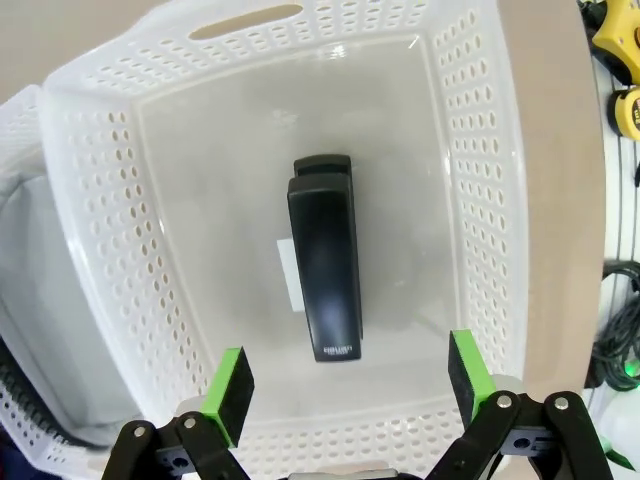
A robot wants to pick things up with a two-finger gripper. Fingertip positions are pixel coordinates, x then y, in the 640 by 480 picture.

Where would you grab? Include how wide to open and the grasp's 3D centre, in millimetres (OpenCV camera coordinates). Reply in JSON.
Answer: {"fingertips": [[285, 268], [374, 260]], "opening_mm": 52, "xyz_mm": [5, 11, 209]}

